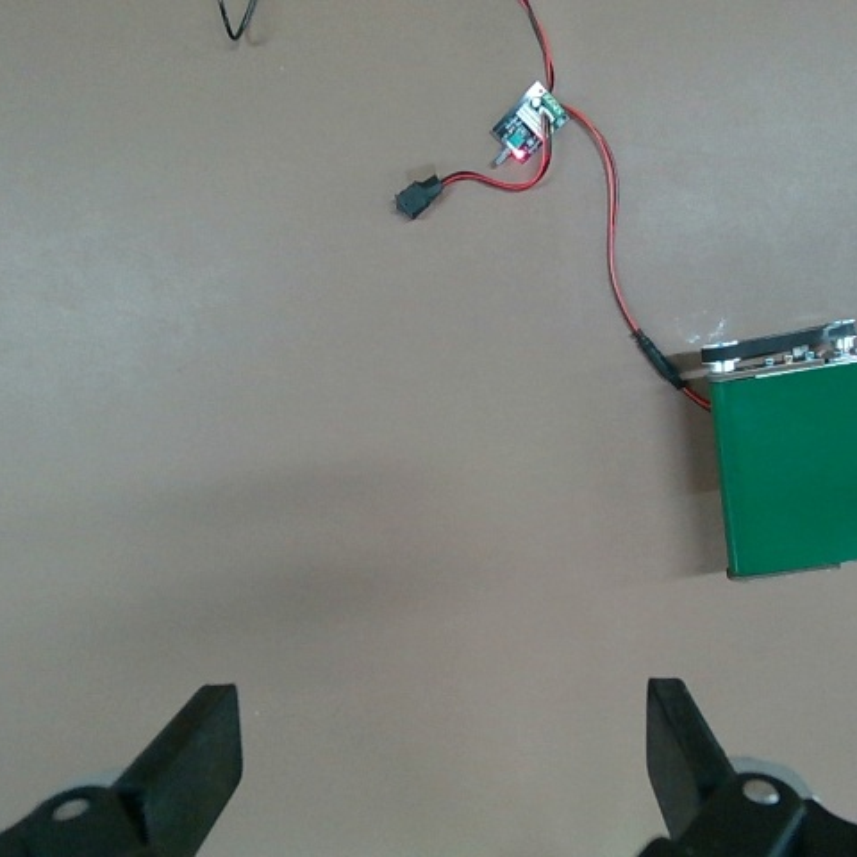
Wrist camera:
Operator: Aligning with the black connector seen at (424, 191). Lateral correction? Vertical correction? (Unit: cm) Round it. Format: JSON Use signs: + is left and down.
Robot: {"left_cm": 4, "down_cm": -22}
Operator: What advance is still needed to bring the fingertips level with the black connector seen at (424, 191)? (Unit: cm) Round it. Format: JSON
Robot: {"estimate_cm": 39}
